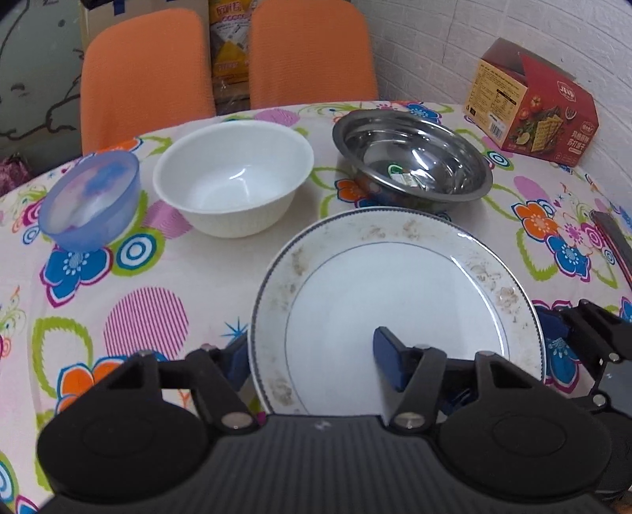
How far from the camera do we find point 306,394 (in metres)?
0.136

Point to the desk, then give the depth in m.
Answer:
(166,277), 0.180 m

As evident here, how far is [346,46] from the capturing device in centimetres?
66.5

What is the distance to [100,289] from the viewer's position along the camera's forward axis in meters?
0.166

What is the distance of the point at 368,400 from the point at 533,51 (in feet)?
2.329

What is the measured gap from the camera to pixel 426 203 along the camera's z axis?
0.207 meters

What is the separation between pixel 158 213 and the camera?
0.700ft

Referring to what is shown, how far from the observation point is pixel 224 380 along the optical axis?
0.250 ft

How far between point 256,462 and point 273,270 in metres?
0.117

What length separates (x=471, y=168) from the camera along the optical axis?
0.779ft

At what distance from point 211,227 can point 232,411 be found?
0.457 ft

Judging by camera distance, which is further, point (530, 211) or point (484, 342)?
point (530, 211)

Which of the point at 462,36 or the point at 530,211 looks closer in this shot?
the point at 530,211

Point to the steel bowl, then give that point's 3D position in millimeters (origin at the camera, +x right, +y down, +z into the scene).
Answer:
[411,158], at (83, -101, 265)

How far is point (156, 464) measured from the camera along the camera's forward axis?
0.041m

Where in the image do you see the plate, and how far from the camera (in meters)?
(395, 301), 0.175 meters

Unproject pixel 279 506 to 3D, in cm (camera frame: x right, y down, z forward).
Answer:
(-0.8, 4.1, 3.6)

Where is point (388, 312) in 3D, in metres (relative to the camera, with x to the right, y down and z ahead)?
(0.037, 0.030, 0.171)

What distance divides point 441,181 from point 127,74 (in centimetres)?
72.7

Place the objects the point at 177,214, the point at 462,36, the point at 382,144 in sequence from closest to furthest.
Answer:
the point at 177,214
the point at 382,144
the point at 462,36
